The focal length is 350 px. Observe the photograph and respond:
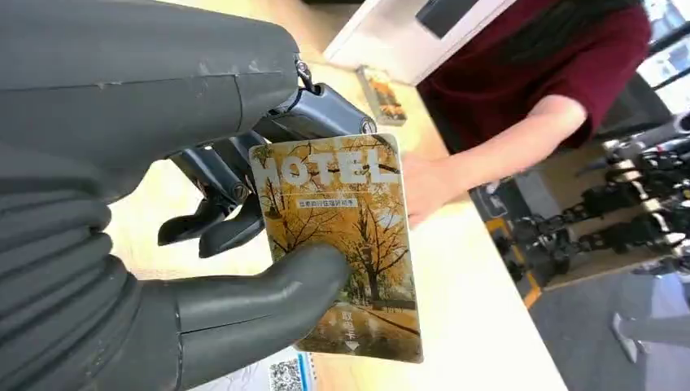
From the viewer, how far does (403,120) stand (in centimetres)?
45.1

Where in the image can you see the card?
(346, 243)

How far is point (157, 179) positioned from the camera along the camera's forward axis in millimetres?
218

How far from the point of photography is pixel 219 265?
8.50 inches

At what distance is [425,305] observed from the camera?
0.334 m

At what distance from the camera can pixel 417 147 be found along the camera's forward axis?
0.457 metres
